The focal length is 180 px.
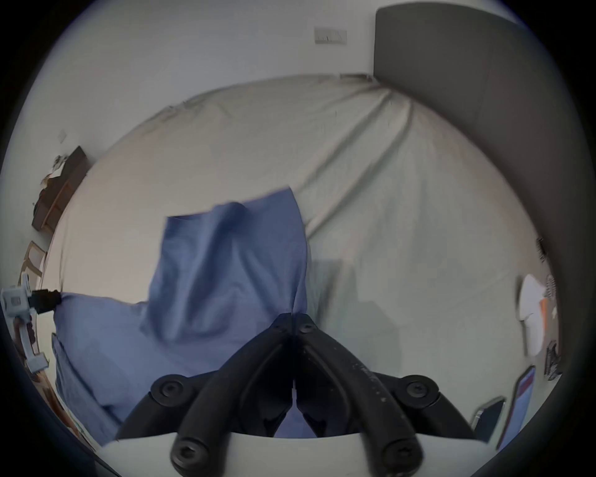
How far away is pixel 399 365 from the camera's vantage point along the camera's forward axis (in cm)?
11.0

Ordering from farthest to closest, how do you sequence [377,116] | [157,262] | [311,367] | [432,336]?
[377,116] > [157,262] > [432,336] > [311,367]

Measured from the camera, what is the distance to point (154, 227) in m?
0.203

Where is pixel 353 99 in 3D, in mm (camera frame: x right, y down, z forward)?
(164, -409, 398)

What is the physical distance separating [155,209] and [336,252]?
0.920ft

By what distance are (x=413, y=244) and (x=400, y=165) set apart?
0.143 metres

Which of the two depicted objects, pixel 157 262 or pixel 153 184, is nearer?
pixel 157 262

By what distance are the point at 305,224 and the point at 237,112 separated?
443 millimetres

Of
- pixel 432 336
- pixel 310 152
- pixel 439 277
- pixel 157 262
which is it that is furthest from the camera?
pixel 310 152

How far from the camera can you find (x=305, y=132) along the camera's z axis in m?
0.288

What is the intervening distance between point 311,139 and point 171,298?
1.010 feet

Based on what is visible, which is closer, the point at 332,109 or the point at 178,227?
the point at 178,227

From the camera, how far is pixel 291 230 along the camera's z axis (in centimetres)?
17.6

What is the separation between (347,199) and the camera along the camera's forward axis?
200mm

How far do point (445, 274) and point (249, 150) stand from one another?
0.334m

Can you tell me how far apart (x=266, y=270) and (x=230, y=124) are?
0.388m

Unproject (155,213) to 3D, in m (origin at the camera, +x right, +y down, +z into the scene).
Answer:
(-0.225, -0.039, 0.217)

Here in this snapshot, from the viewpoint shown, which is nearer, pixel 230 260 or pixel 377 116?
pixel 230 260

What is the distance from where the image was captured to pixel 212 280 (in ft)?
0.519

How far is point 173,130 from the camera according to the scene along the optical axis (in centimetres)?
42.0

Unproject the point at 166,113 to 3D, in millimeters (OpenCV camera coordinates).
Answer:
(-738, -705, 636)

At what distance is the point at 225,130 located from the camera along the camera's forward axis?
13.10 inches

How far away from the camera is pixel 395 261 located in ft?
0.520
